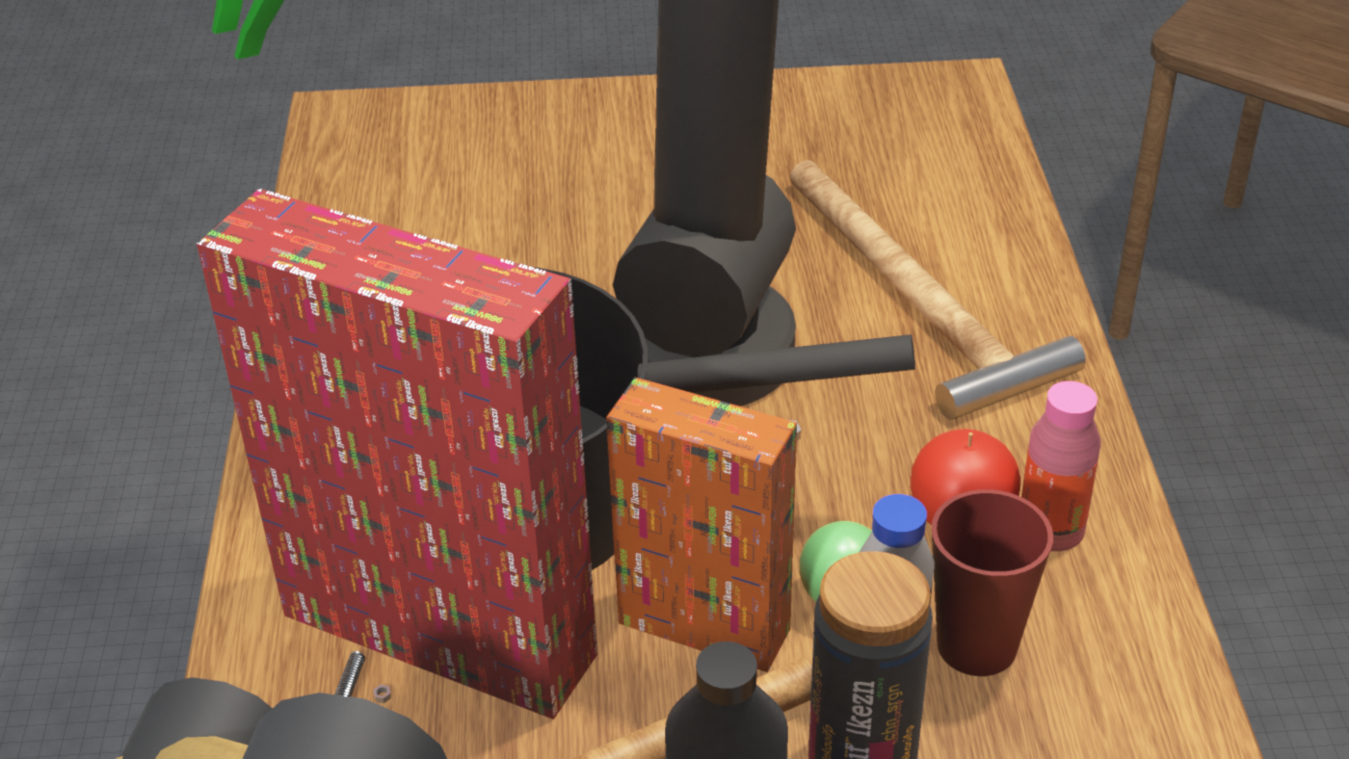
| depth to the nut near (383, 697) | 109.7 cm |
| the hammer near (941, 310) camera range | 133.9 cm |
| the hammer near (941, 310) ↔ the box near (702, 519) distance | 36.4 cm |
